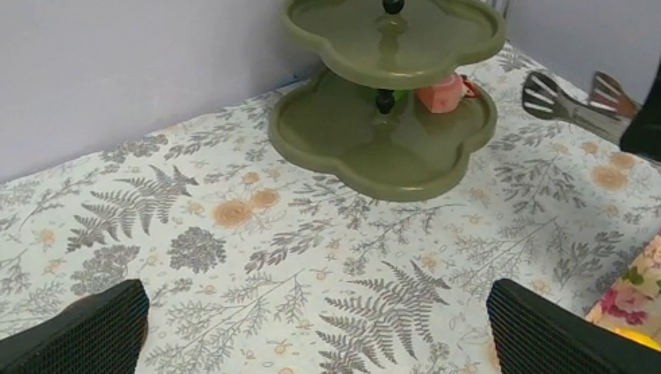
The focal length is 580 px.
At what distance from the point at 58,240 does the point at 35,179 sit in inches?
4.24

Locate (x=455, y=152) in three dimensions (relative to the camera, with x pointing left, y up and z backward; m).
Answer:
(-0.146, 0.039, -0.678)

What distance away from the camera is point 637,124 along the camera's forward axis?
0.46 m

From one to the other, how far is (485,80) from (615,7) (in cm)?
19.2

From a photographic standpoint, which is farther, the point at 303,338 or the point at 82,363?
the point at 303,338

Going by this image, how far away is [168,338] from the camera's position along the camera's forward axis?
1.669ft

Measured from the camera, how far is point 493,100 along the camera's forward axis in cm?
74.4

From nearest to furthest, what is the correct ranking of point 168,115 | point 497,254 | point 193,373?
point 193,373 < point 497,254 < point 168,115

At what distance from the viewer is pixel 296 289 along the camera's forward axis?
0.55 meters

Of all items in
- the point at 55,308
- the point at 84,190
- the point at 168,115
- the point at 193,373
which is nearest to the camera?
the point at 193,373

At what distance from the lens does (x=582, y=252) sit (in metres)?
0.58

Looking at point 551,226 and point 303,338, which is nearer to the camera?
point 303,338

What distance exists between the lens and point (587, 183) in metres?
0.65

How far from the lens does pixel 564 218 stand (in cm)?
61.5

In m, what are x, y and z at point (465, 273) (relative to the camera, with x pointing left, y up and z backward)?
(-0.131, -0.085, -0.561)

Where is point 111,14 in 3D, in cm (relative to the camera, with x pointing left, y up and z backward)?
(23.1, 18.2, -61.6)

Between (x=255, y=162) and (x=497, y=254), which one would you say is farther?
(x=255, y=162)

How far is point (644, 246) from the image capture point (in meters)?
0.59

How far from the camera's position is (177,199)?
63.6 cm

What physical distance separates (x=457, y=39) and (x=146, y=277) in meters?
0.40

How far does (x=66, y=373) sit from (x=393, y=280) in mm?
473

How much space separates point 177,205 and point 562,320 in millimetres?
563

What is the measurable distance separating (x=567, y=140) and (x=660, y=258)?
0.637 ft
